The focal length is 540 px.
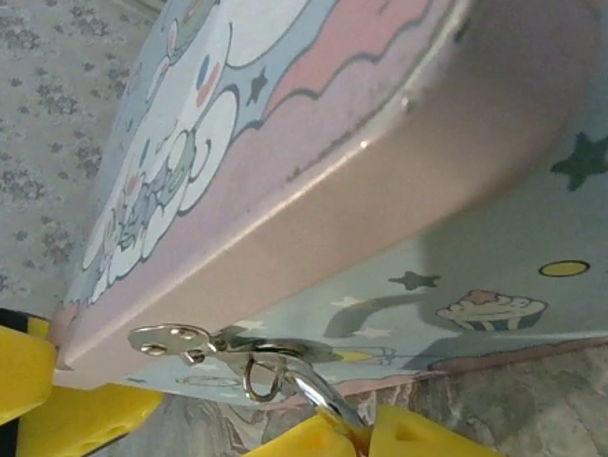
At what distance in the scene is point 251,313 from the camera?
88 mm

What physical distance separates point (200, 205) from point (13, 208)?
67.5 cm

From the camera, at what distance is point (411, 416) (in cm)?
8.5

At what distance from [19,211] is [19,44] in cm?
20.5

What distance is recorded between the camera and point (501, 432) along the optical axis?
108 mm

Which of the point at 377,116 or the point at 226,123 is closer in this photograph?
the point at 377,116

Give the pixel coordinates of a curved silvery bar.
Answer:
(321,399)

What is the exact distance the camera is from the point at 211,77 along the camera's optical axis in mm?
98

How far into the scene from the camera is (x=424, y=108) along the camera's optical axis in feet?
0.148

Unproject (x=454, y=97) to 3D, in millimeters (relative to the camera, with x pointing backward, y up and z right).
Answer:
(-44, 11, 13)

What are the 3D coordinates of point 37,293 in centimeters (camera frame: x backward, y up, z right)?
(-67.5, -7.9, -31.8)

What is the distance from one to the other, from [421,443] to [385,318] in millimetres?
22

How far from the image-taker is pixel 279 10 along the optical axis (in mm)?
77

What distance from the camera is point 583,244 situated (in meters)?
0.063

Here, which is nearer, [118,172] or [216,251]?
[216,251]

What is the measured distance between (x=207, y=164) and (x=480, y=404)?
0.079 metres

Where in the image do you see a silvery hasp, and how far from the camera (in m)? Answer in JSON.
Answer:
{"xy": [183, 343], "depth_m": 0.104}

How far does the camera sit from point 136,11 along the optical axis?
76.3cm

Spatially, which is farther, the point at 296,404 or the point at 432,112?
the point at 296,404
